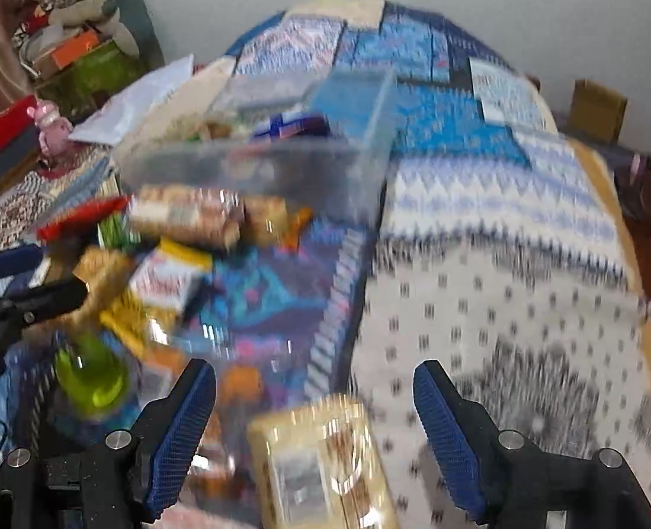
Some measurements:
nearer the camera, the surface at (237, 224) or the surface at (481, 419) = surface at (481, 419)
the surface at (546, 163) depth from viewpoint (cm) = 32.1
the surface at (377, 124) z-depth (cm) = 25.1
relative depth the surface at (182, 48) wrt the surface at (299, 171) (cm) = 122.5
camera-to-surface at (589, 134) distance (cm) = 100.9
